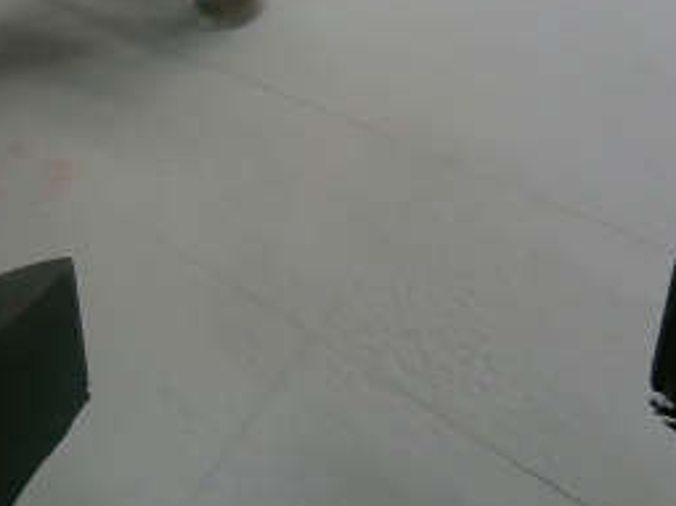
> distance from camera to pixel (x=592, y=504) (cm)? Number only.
17
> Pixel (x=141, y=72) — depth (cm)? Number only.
30
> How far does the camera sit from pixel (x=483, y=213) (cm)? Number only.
22
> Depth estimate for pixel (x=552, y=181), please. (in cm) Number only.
23
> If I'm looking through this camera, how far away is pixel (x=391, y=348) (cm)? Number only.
20
